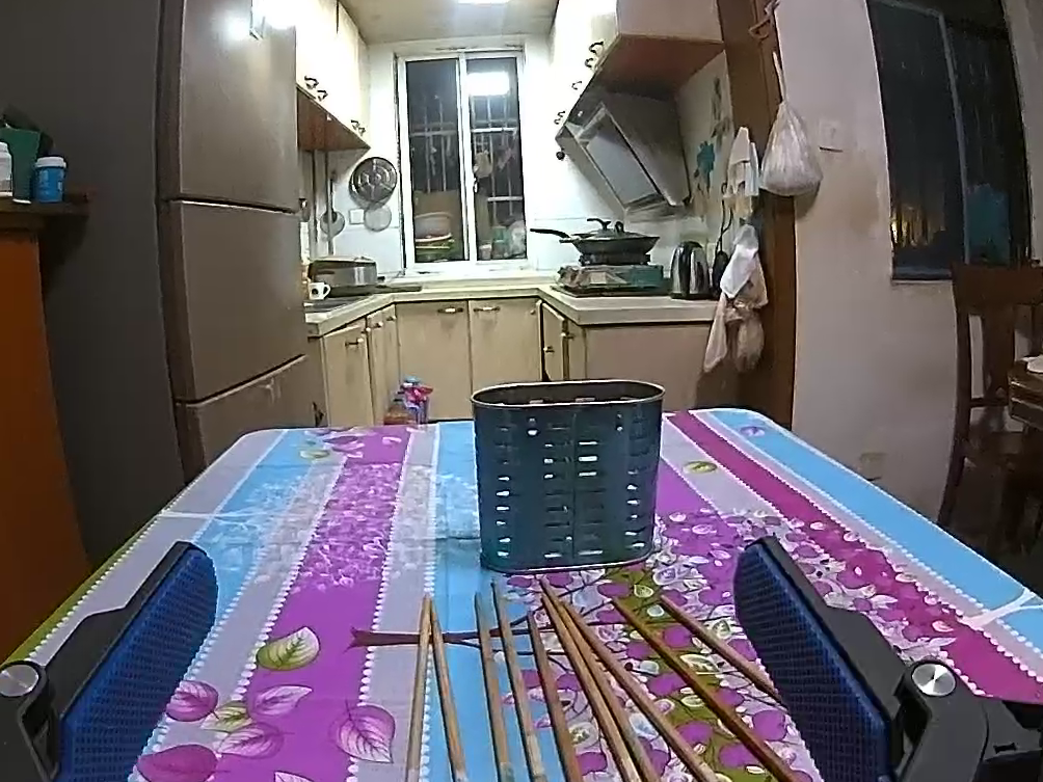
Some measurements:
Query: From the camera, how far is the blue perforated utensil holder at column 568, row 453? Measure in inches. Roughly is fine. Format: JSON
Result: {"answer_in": 19}
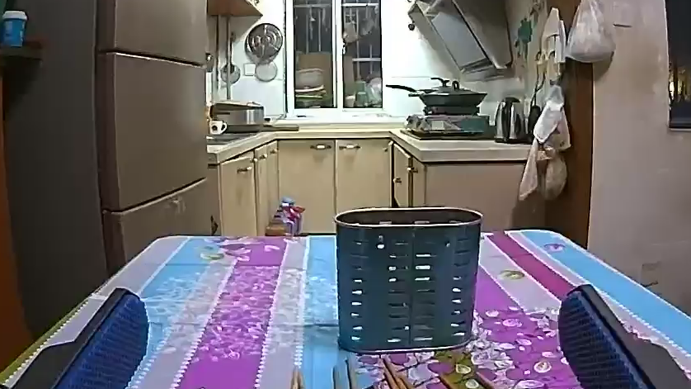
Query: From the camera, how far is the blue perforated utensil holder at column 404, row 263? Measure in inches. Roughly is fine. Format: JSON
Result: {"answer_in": 19}
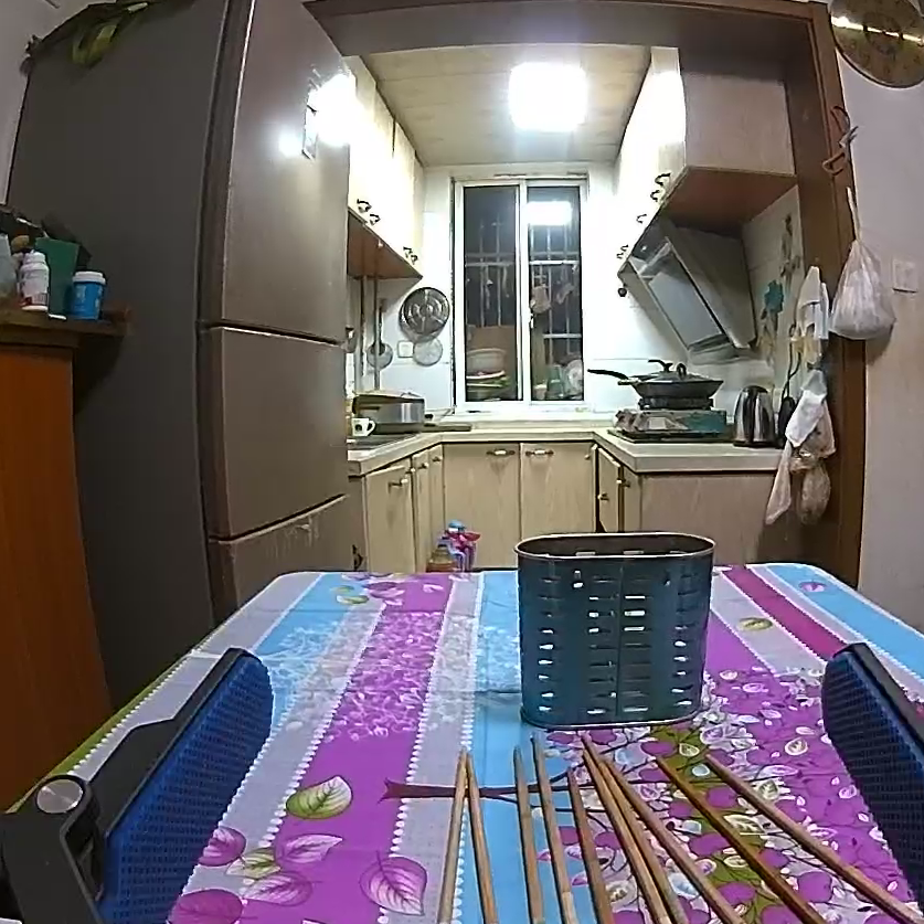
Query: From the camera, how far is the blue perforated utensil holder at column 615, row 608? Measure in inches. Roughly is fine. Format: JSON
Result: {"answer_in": 19}
